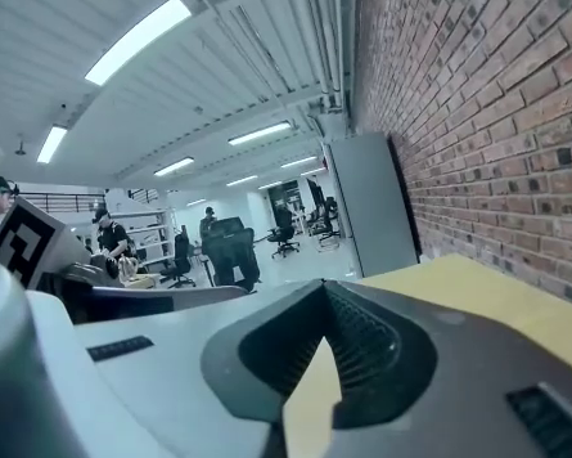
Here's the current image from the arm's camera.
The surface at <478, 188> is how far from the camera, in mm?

527 millimetres

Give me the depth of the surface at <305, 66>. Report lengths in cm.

221.0 centimetres

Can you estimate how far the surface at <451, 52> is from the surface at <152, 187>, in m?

6.478 metres

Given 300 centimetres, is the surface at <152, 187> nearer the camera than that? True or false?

false

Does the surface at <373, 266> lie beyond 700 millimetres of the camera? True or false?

true

